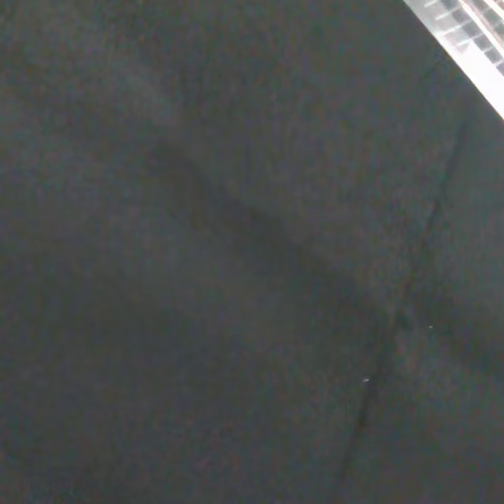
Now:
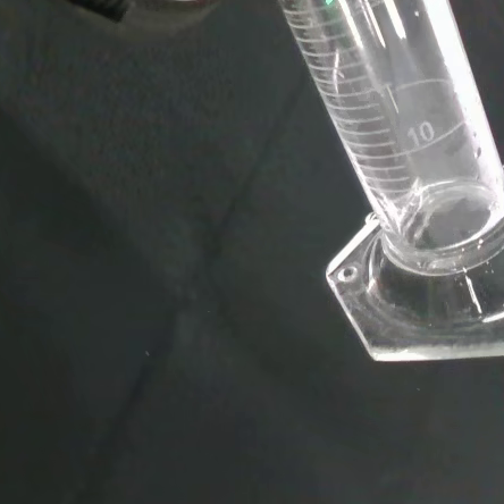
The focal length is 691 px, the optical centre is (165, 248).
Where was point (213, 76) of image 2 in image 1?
[381, 76]
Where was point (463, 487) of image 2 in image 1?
out of view
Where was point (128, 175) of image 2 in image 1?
[308, 191]
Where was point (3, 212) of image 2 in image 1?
[184, 246]
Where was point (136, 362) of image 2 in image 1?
[359, 394]
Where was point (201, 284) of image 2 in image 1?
[416, 299]
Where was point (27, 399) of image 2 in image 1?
[244, 442]
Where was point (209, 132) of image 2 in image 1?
[389, 133]
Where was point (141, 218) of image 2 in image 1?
[331, 234]
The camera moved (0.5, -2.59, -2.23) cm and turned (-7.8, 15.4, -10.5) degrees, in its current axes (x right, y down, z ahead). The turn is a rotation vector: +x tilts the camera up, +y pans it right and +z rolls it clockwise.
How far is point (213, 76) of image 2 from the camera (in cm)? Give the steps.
Match in image 1: (381, 76)
Lens distortion: small
Without the rotation = (381, 76) rotated by (7.8, -15.4, 10.5) degrees = (229, 10)
Parallax in y = 10 - 76 = -66 px
Pixels from centre = 10 - 248 = -238 px
Depth = (focal length * move down - pixels from centre * move ahead) / parallax = (691 * (-2.59) - (-238) * (-2.23)) / (-66) = (-1789.69 - 530.74) / (-66) = -2320.43 / (-66) = 35.2 cm
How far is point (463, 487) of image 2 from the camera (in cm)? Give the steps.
Match in image 1: out of view, so can't triangulate
Estimated depth: about 49.3 cm
